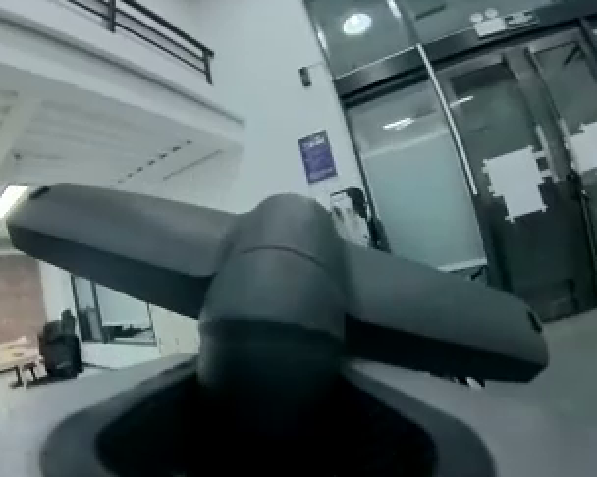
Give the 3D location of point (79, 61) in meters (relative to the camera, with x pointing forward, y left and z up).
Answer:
(1.193, 1.204, 0.964)

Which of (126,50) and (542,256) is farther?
(542,256)

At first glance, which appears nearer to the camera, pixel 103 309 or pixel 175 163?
pixel 175 163

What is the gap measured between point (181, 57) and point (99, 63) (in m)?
1.140

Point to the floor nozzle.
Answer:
[271,269]

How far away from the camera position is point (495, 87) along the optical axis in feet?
6.896

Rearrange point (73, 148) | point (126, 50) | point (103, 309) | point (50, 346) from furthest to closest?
point (103, 309) → point (50, 346) → point (73, 148) → point (126, 50)

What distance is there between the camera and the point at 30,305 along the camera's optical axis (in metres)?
3.800

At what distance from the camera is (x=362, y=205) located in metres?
2.179

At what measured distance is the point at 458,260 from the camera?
2.372m

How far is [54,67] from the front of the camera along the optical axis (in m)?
1.044

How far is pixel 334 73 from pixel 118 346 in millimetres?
4646

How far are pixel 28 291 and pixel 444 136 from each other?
628.0 cm

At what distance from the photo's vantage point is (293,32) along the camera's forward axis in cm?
241.2

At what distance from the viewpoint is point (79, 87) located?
1.196m

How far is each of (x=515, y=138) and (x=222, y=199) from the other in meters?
2.703

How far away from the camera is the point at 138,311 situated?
380.7 cm

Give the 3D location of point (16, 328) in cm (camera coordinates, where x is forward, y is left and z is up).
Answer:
(351.6, 452.9, -160.5)
